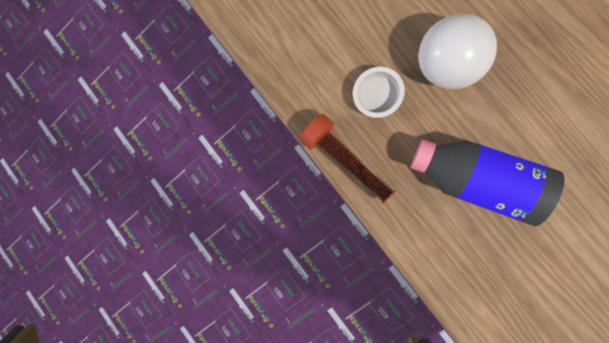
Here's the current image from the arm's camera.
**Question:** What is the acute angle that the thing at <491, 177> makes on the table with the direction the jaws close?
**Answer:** 19°.

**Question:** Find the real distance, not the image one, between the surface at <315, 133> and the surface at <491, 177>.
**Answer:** 166 millimetres.

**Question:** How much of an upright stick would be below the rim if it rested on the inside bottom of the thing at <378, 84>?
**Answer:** 15 millimetres.

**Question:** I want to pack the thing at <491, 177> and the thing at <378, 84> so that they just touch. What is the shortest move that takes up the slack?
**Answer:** 40 millimetres.

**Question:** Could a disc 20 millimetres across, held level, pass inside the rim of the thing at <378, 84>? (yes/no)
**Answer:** Yes.

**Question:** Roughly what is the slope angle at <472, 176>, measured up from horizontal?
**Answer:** 9°.

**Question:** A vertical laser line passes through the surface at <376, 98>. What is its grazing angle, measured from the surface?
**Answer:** 90°.

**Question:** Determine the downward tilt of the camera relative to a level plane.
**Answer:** 80°.

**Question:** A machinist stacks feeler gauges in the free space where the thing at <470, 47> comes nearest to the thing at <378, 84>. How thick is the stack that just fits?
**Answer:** 20 millimetres.

